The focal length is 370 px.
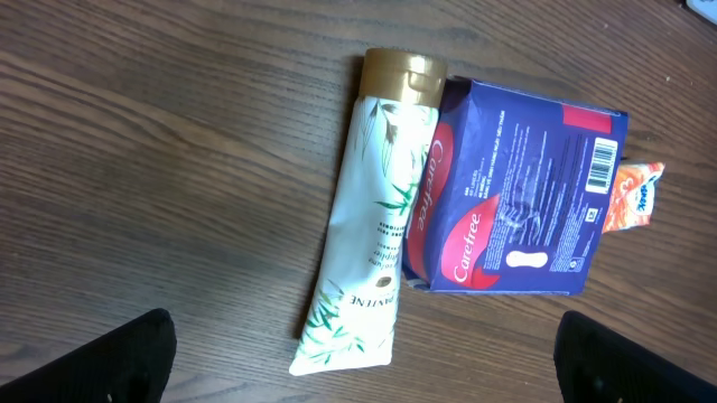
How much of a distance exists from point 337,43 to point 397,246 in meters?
0.128

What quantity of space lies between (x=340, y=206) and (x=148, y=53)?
13.7 cm

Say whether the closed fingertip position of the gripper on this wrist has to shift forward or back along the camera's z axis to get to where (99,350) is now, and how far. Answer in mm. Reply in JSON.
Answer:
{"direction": "back", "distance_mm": 26}

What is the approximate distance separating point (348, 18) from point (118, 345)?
0.208 m

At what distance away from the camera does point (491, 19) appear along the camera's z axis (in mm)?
241

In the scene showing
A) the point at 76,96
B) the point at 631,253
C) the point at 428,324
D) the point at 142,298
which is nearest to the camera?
the point at 76,96

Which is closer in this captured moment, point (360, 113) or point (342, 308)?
point (360, 113)

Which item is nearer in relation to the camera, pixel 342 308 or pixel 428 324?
pixel 342 308

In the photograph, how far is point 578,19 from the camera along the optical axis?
0.256m

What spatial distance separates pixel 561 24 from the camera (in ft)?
0.832

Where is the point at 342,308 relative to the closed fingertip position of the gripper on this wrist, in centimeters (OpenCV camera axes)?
(-1.0, 3.0, 12.6)

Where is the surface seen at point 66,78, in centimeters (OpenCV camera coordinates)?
(-15.8, -6.7, 19.3)

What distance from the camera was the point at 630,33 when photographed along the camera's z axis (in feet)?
0.880

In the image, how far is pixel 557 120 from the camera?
0.671 feet

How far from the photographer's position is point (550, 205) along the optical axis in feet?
0.698

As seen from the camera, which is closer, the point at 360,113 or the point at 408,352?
the point at 360,113

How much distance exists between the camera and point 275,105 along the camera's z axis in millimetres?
221

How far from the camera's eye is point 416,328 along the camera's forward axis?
0.915 feet

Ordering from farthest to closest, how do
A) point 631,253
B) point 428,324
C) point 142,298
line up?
1. point 631,253
2. point 428,324
3. point 142,298

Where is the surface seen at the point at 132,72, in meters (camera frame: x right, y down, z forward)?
(-0.126, -0.073, 0.200)

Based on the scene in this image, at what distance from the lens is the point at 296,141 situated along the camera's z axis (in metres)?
0.228

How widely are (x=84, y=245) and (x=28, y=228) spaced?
0.094 ft

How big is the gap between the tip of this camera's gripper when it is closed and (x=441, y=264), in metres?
0.121

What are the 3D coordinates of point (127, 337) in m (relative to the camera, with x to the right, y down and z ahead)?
(-0.049, 0.028, 0.076)

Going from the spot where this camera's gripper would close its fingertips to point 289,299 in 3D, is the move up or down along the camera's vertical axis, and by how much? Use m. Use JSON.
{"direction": "down", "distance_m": 0.032}

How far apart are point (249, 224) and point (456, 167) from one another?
5.20 inches

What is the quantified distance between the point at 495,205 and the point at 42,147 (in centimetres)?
25.3
